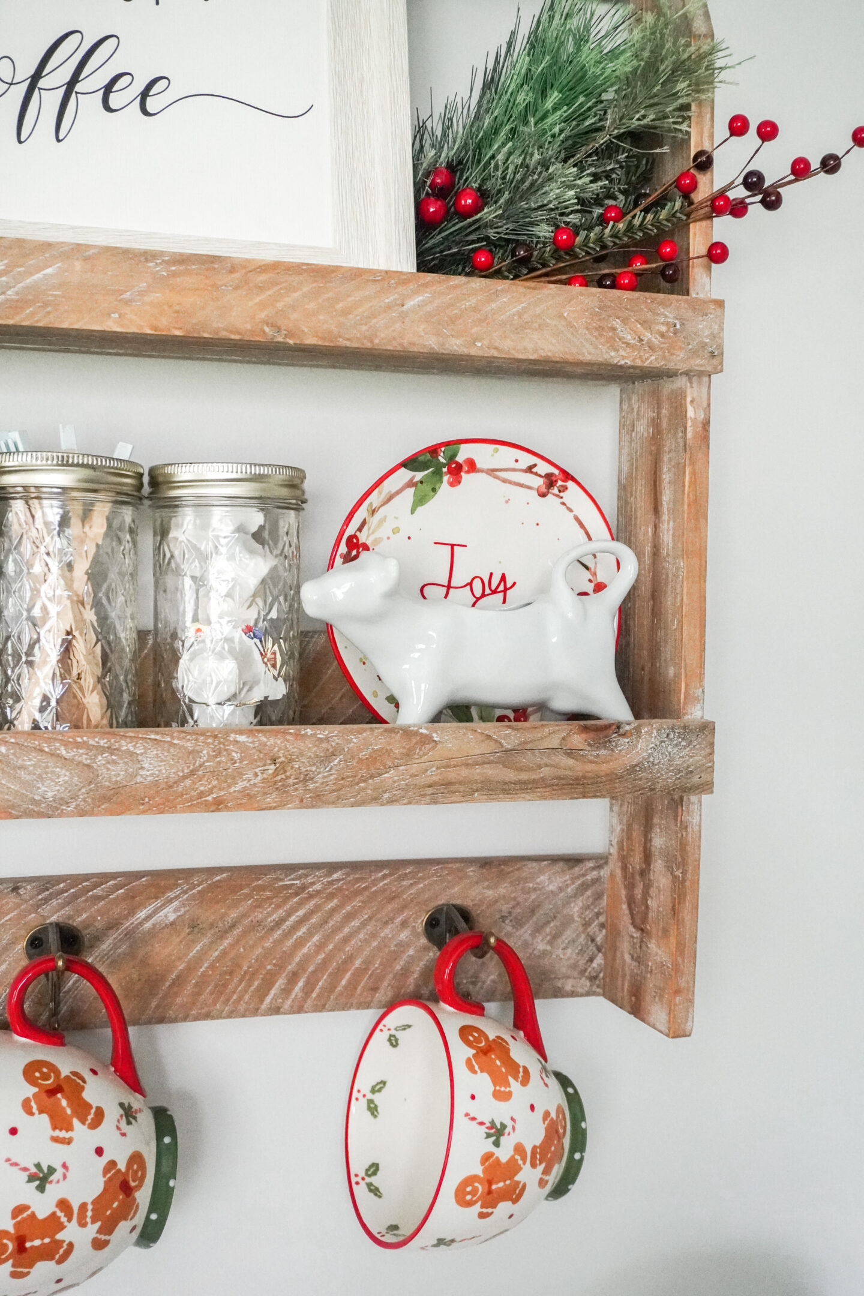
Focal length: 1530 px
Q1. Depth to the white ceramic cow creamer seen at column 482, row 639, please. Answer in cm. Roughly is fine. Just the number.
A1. 70

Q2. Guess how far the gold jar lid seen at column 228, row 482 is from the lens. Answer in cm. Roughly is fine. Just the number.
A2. 68

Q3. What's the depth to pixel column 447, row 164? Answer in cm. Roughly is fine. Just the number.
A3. 72

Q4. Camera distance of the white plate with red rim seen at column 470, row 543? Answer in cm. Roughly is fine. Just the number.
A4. 76

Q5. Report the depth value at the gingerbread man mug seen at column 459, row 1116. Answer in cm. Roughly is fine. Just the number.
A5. 69

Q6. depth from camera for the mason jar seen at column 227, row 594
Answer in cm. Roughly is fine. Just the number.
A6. 68

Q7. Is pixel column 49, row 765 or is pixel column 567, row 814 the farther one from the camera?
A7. pixel column 567, row 814

